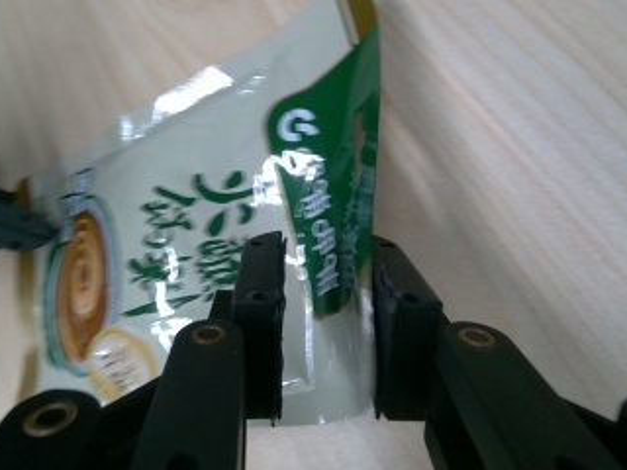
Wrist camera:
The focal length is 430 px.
### quick q: the point at <79, 108> farther from cam than the pouch at pixel <175, 214>?
Yep.

### quick q: the point at <16, 386> farther from cam than the point at <428, 93>?
Yep.

### quick q: the point at <559, 210> farther from cam than the point at <214, 36>?
Nope.

### quick q: the point at <106, 30> farther from cam than the point at <247, 116>?
Yep.

